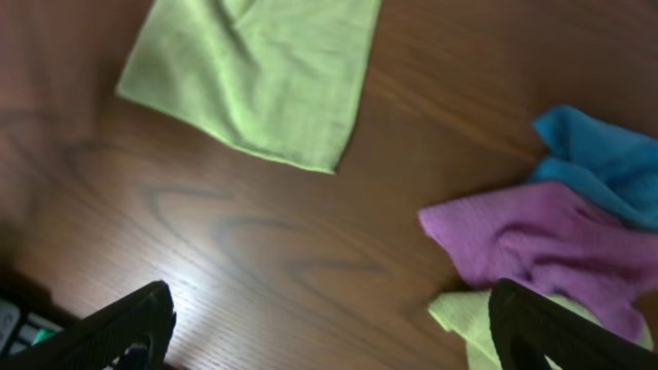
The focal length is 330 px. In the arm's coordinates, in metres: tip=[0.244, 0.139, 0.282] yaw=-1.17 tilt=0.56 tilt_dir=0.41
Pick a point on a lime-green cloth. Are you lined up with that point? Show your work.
Lime-green cloth: at (460, 308)
Spot straight below the gripper: (327, 246)
Gap right in the image ≈ 0.132 m
Gap up in the image ≈ -0.057 m
Image right, in the arm's axes = (cos(yaw), sin(yaw)) = (cos(-1.17), sin(-1.17)) = (0.390, -0.921)
Image up, in the arm's axes = (-sin(yaw), cos(yaw)) = (0.921, 0.390)
Move = gap right · image right + gap up · image up = 0.132 · (0.390, -0.921) + (-0.057) · (0.921, 0.390) = (-0.001, -0.144) m
New position = tip + move = (0.244, 0.139) + (-0.001, -0.144) = (0.243, -0.005) m
Length of the move = √((-0.001)² + (-0.144)²) = 0.144 m
Lined up (within 0.02 m)? 0.144 ≥ 0.02, so no
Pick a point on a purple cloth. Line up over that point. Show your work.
Purple cloth: at (526, 234)
Spot straight below the gripper: (327, 246)
Gap right in the image ≈ 0.207 m
Gap up in the image ≈ 0.017 m
Image right, in the arm's axes = (cos(yaw), sin(yaw)) = (cos(-1.17), sin(-1.17)) = (0.390, -0.921)
Image up, in the arm's axes = (-sin(yaw), cos(yaw)) = (0.921, 0.390)
Move = gap right · image right + gap up · image up = 0.207 · (0.390, -0.921) + 0.017 · (0.921, 0.390) = (0.096, -0.184) m
New position = tip + move = (0.244, 0.139) + (0.096, -0.184) = (0.340, -0.045) m
Length of the move = √(0.096² + (-0.184)²) = 0.208 m
Lined up to begin with (within 0.02 m)? 0.208 ≥ 0.02, so no
